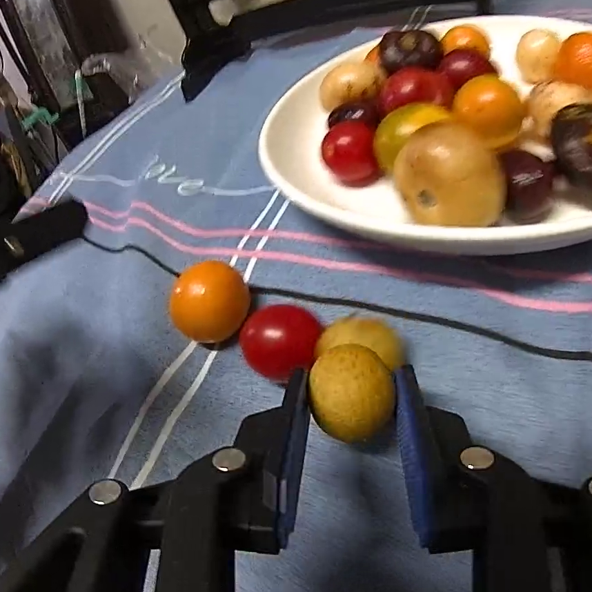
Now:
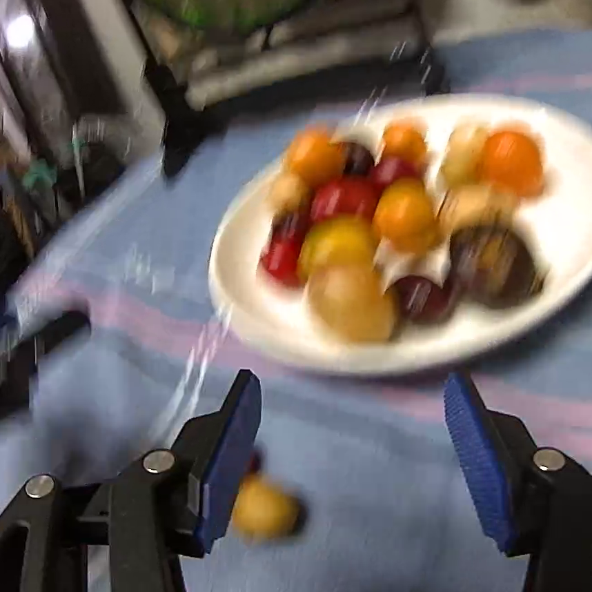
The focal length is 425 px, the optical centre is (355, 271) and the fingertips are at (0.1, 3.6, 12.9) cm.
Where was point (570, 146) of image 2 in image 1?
out of view
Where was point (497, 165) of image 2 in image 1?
[579, 66]
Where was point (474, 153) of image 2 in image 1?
[549, 57]
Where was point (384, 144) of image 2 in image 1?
[449, 46]
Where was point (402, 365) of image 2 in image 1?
[509, 245]
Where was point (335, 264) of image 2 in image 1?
[439, 129]
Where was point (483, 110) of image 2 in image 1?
[546, 25]
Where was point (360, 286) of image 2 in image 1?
[472, 151]
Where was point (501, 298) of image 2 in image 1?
out of view
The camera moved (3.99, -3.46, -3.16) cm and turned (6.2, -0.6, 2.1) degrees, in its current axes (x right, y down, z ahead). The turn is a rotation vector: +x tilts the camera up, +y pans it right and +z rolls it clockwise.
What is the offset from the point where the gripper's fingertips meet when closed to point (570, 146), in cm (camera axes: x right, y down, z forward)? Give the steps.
Match in image 1: out of view, so can't triangulate
Depth by eye ≈ 24.1 cm
Right of the camera ≈ 14.0 cm
Down from the camera ≈ -8.1 cm
From the fingertips = (right, down, depth) − fingertips = (14.0, -8.1, 24.1) − (0.1, 3.6, 12.9) = (13.9, -11.7, 11.2) cm
Would closing now pinch that exact spot? no
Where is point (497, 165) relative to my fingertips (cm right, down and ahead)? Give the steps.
Match in image 1: (579, 66)
Lens distortion: too large to triangulate
Depth by eye ≈ 23.3 cm
Right of the camera ≈ 8.3 cm
Down from the camera ≈ -6.2 cm
From the fingertips = (right, down, depth) − fingertips = (8.3, -6.2, 23.3) − (0.1, 3.6, 12.9) = (8.2, -9.8, 10.4) cm
Would closing now pinch that exact spot? no
